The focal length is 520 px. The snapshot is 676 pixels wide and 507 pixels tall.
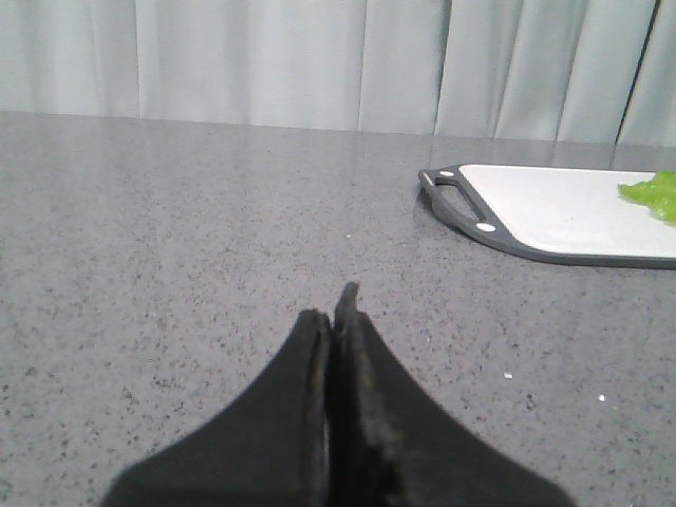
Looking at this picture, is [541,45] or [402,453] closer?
[402,453]

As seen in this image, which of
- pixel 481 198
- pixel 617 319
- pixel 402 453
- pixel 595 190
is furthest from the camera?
pixel 595 190

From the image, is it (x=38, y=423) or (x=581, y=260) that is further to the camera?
(x=581, y=260)

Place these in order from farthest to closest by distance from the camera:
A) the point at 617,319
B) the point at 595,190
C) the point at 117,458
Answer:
the point at 595,190
the point at 617,319
the point at 117,458

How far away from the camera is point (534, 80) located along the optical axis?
75.3 centimetres

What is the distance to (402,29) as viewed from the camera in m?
0.711

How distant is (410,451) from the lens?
0.066 meters

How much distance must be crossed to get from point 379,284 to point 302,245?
0.250ft

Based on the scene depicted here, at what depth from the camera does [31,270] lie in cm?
32.6

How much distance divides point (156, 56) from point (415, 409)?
0.740 meters

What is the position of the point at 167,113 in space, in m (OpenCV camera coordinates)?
(-0.247, -0.168, 0.751)

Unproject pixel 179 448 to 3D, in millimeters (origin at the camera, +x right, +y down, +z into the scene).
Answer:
(-20, 27, 64)

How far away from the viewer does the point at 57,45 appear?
0.711m

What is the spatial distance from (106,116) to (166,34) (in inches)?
5.85

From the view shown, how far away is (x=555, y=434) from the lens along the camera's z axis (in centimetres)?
22.2

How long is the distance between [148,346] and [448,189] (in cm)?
35.0

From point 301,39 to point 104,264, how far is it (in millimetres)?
489

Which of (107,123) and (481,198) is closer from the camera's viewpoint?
(481,198)

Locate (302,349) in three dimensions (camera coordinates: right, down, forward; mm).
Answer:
(-7, 23, 100)

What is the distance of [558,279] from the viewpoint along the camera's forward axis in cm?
35.9

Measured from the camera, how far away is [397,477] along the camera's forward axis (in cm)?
6.1

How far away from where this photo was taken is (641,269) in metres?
0.382

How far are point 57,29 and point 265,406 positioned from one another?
30.87 inches
